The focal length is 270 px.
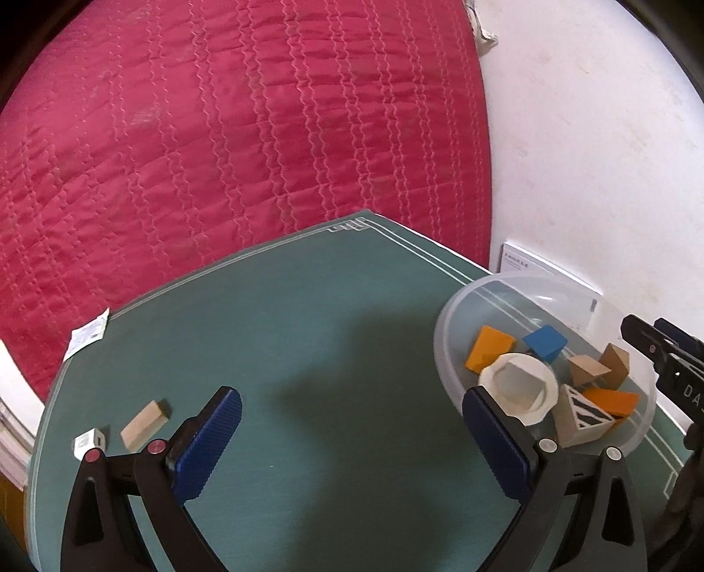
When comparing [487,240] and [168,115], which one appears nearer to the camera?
[168,115]

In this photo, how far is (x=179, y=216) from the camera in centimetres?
45.7

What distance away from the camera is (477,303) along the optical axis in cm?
25.6

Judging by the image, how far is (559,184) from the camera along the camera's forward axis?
0.56 metres

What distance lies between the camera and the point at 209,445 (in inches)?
2.98

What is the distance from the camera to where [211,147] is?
41.9 cm

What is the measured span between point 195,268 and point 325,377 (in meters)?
0.45

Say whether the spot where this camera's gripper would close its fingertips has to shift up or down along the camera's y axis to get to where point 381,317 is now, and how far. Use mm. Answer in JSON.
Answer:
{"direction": "up", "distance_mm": 26}

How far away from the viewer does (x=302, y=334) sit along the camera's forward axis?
291 millimetres

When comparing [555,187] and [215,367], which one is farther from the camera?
[555,187]

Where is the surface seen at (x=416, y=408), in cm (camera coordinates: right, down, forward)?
(4.9, 7.8, 20.0)

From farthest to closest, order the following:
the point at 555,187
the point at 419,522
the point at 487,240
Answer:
the point at 487,240
the point at 555,187
the point at 419,522

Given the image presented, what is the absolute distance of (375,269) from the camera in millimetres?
378

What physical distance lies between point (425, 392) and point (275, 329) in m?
0.18

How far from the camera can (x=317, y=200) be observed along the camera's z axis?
57.6 centimetres

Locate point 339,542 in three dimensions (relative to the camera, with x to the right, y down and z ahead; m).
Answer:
(-0.009, 0.147, 0.125)

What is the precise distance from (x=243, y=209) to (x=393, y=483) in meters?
0.55

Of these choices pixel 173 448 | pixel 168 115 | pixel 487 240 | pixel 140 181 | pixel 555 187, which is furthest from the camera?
pixel 487 240

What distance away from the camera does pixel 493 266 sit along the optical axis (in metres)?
0.95

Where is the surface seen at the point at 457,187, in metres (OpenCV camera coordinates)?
(0.308, -0.364, 0.710)

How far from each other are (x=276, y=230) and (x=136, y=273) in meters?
0.34

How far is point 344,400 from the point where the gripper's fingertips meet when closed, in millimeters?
97

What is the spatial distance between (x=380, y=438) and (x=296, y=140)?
1.853 ft

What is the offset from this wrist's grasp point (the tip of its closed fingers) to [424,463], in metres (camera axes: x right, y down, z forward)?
(0.049, 0.072, 0.032)

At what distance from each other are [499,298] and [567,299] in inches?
3.55

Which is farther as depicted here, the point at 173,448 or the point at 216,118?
the point at 216,118

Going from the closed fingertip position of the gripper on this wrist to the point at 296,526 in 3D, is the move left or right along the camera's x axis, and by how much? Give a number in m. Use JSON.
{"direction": "left", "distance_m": 0.038}
